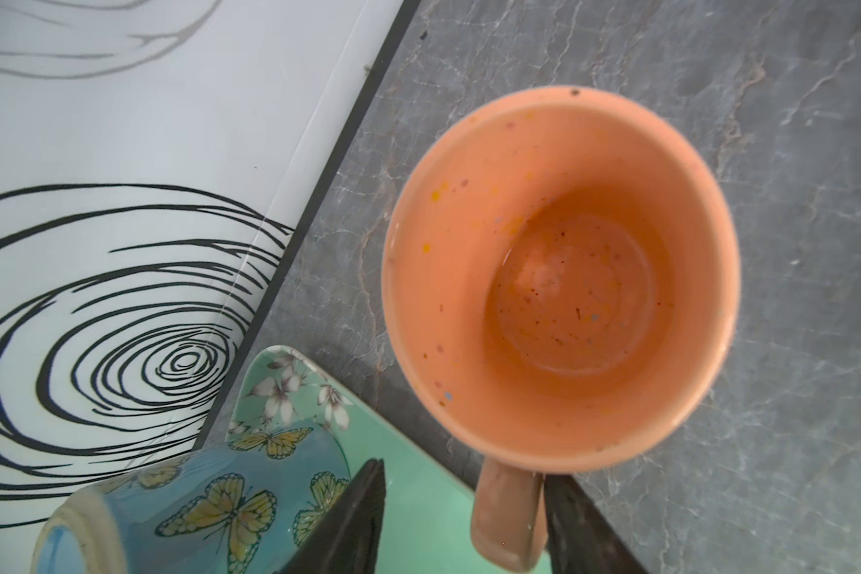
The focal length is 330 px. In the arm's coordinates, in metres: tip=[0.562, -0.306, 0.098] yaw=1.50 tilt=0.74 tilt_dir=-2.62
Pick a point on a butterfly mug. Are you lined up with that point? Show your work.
Butterfly mug: at (219, 510)
Spot straight below the gripper: (535, 409)
Error right in the picture ~ -0.129 m
Error up in the picture ~ -0.037 m
Picture right, in the arm's axes = (cos(yaw), sin(yaw)) = (cos(1.50), sin(1.50)) = (0.071, 0.997)
Picture up, in the arm's axes = (-sin(yaw), cos(yaw)) = (-0.997, 0.071)
Move = error right * picture right + error up * picture up = -0.129 * (0.071, 0.997) + (-0.037) * (-0.997, 0.071) = (0.028, -0.131) m
New position = tip + move = (0.562, -0.306) + (0.028, -0.131) = (0.590, -0.437) m
Length of the move = sqrt(0.028**2 + (-0.131)**2) = 0.134 m
Lined up (within 0.02 m)? 0.134 >= 0.02, so no
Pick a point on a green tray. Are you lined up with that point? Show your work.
Green tray: at (429, 502)
Spot straight below the gripper: (535, 409)
Error right in the picture ~ -0.062 m
Error up in the picture ~ -0.054 m
Picture right, in the arm's axes = (cos(yaw), sin(yaw)) = (cos(1.50), sin(1.50)) = (0.071, 0.997)
Picture up, in the arm's axes = (-sin(yaw), cos(yaw)) = (-0.997, 0.071)
Move = error right * picture right + error up * picture up = -0.062 * (0.071, 0.997) + (-0.054) * (-0.997, 0.071) = (0.049, -0.066) m
New position = tip + move = (0.562, -0.306) + (0.049, -0.066) = (0.611, -0.372) m
Length of the move = sqrt(0.049**2 + (-0.066)**2) = 0.082 m
Lined up (within 0.02 m)? 0.082 >= 0.02, so no
